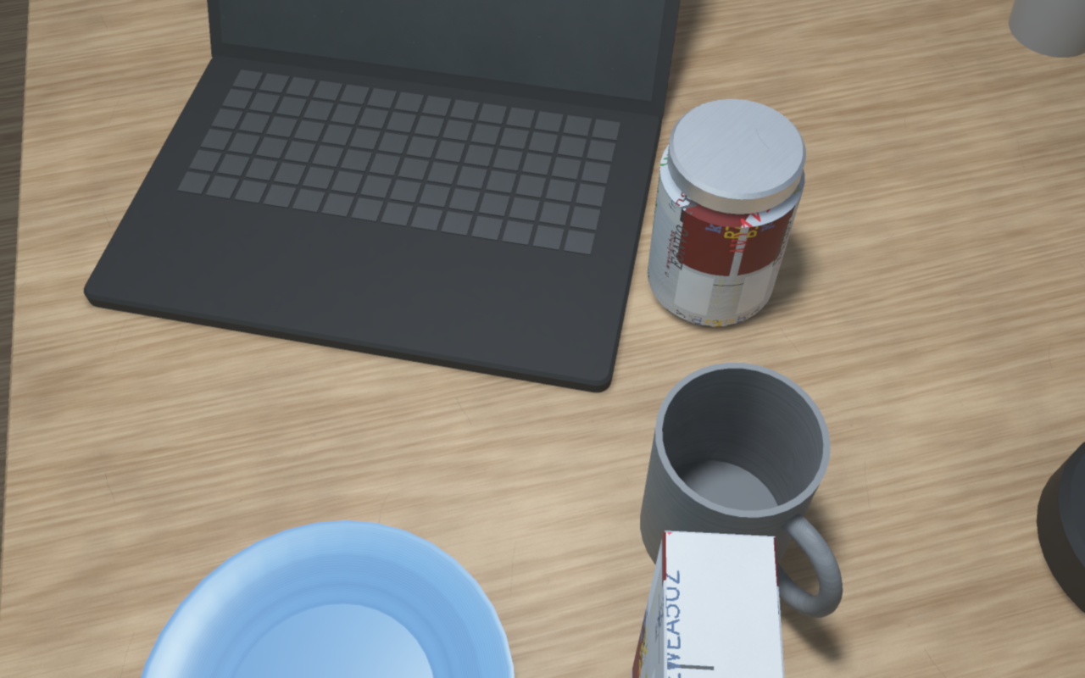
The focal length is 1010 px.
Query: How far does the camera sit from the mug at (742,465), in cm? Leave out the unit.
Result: 53.4
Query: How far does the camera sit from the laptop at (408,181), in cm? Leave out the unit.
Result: 63.7
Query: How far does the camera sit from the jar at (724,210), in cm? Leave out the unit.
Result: 50.4
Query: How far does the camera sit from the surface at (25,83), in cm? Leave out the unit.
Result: 70.9
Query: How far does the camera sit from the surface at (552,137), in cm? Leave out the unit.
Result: 65.7
